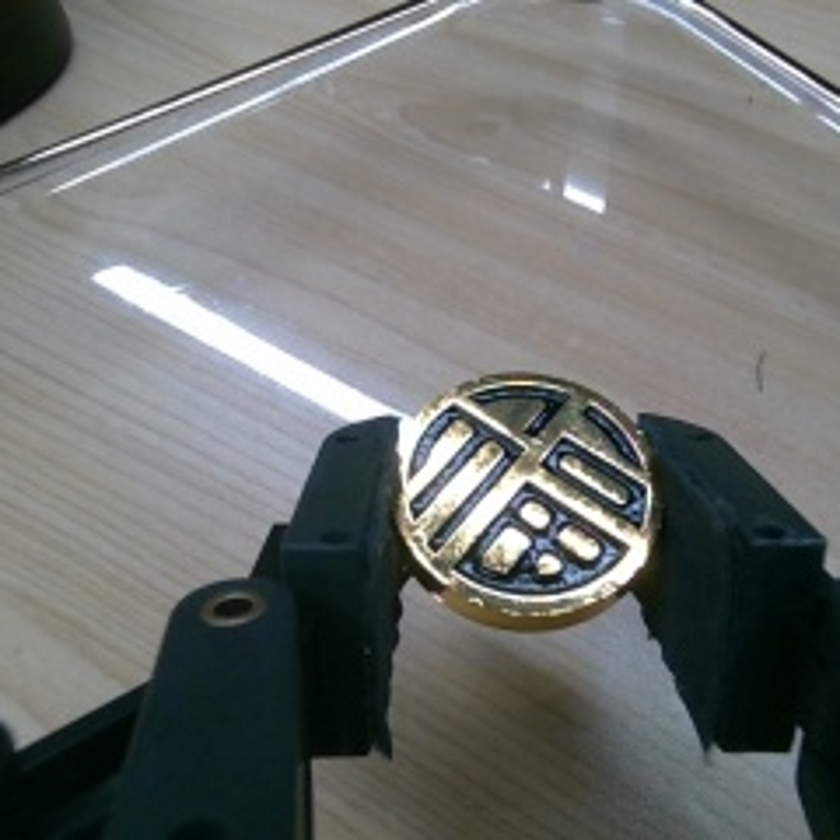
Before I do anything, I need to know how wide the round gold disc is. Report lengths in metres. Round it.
0.03 m
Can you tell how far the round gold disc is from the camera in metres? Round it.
0.08 m
